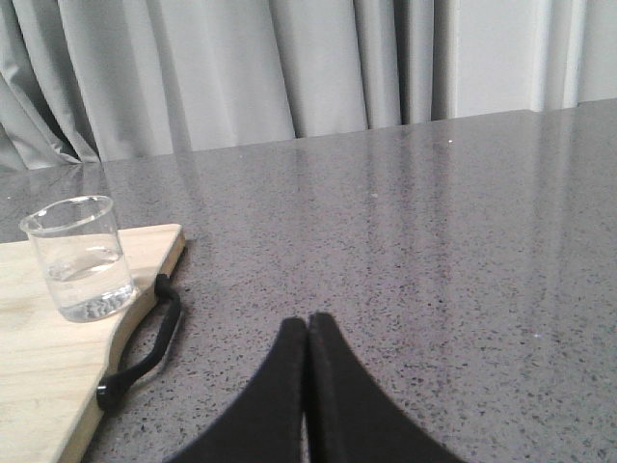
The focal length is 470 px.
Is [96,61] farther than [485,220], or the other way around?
[96,61]

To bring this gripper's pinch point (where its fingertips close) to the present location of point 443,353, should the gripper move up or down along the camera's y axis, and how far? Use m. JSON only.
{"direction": "down", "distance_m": 0.035}

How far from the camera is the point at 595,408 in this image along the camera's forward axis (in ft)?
0.66

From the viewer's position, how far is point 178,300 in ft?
0.97

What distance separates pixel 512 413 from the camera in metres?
0.20

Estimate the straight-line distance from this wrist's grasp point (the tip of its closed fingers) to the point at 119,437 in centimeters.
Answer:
14.6

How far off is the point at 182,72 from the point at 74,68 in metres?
0.14

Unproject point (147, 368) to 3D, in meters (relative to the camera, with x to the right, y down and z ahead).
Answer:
(-0.084, 0.076, 0.243)

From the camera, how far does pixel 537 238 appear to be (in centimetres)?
34.3

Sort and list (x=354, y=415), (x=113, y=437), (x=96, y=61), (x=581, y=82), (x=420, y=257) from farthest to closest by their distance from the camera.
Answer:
(x=581, y=82) > (x=96, y=61) > (x=420, y=257) > (x=113, y=437) > (x=354, y=415)

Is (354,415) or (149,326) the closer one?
(354,415)

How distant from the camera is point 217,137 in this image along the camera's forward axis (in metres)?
0.72

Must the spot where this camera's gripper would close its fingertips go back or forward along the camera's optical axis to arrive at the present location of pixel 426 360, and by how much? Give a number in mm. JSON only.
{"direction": "forward", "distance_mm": 121}

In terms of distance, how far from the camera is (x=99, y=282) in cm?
27.0

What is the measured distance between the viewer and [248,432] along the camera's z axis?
0.07m

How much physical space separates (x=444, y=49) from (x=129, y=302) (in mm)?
579

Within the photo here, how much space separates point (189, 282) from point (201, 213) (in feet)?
0.44

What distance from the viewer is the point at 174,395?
0.23 m

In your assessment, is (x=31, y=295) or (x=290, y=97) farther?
(x=290, y=97)

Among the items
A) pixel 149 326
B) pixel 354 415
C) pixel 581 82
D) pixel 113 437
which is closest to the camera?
pixel 354 415

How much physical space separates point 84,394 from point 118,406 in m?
0.02

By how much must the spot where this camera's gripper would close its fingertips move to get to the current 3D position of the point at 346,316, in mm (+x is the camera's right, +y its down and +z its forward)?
(20, 25, 162)

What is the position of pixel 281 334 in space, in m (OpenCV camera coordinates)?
(-0.006, 0.024, 0.102)

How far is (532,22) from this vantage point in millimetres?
662

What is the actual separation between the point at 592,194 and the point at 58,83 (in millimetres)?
652

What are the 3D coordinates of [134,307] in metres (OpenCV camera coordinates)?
(-0.108, 0.052, 0.288)

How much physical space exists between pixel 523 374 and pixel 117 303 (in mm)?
222
